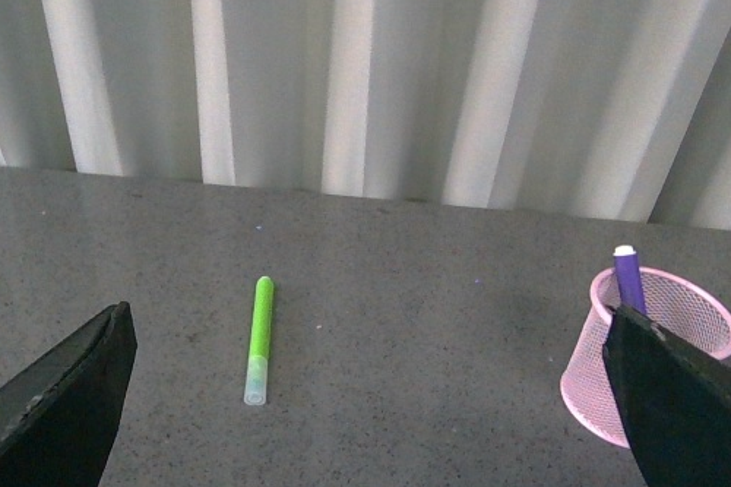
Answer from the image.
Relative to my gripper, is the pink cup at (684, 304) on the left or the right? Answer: right
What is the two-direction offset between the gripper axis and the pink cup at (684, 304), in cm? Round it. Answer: 26 right; 20 down
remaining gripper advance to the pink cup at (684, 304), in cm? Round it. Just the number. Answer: 24
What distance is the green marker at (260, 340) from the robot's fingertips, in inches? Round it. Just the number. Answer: 15
